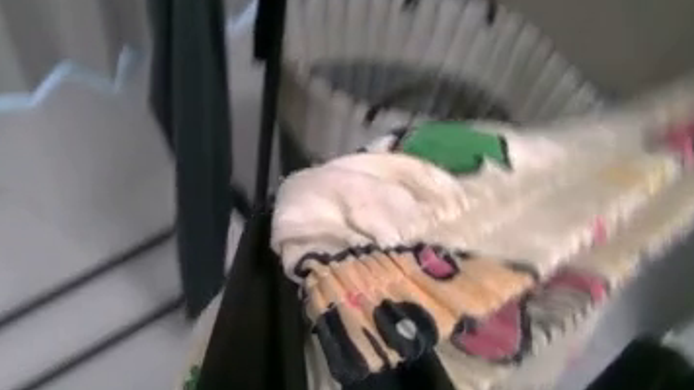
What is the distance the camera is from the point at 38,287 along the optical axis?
1.10 meters

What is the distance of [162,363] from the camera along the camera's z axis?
3.489 ft

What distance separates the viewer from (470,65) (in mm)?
1147

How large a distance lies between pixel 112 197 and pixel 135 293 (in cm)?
23.2

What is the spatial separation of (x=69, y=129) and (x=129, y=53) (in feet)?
0.82

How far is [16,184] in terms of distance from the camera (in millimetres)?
1225

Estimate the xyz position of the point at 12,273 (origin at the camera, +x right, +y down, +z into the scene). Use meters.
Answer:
(-0.631, 0.149, 1.107)

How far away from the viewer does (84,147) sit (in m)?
1.31

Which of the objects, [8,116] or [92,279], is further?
[8,116]

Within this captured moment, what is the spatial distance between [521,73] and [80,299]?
859mm

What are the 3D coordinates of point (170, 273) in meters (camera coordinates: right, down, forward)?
(-0.339, 0.153, 1.173)

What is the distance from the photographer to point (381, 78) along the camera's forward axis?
1.20 meters

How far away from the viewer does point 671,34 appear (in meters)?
1.55

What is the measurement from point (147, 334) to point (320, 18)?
62.9 cm

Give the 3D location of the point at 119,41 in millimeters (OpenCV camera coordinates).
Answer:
(-518, -349, 1395)

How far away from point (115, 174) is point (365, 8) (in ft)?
2.01

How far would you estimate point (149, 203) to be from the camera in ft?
4.12

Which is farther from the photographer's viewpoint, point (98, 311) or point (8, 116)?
point (8, 116)

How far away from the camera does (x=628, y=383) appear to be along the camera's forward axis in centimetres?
66.8

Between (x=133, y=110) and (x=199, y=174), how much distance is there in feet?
2.63
